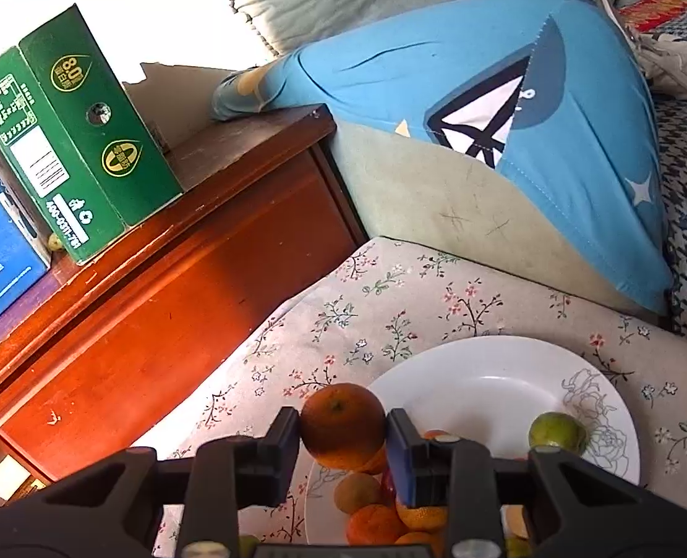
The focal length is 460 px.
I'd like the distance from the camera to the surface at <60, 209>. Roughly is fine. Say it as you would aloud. Thirteen inches
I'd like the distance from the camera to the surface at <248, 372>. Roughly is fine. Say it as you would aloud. Sixteen inches
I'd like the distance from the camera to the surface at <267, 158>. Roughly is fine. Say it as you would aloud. Sixteen inches
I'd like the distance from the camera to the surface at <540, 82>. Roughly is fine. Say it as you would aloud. Nine inches
